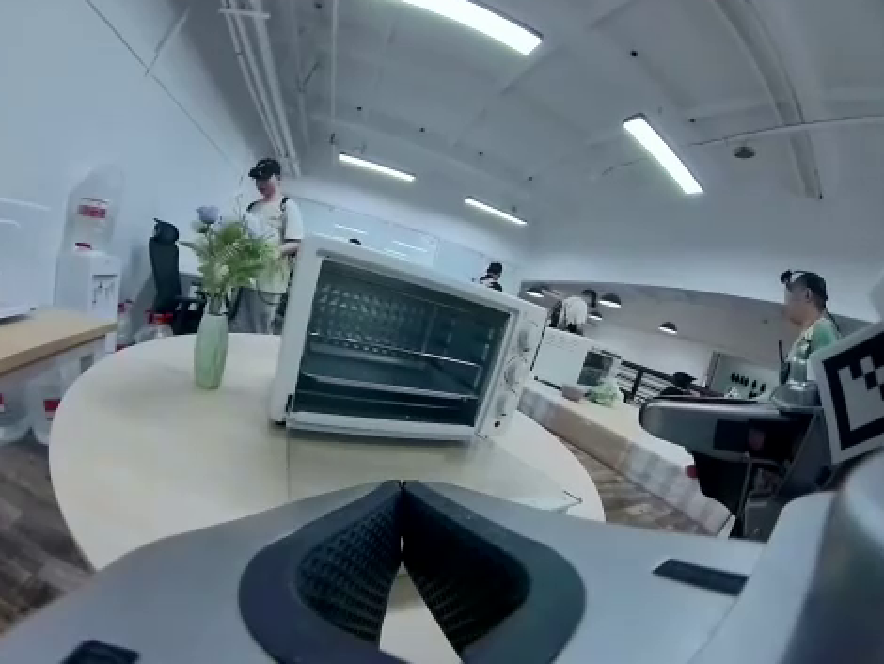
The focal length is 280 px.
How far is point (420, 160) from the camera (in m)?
4.965
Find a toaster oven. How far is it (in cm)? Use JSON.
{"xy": [395, 348], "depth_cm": 65.6}
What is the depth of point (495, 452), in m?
0.518
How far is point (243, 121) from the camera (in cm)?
286.2
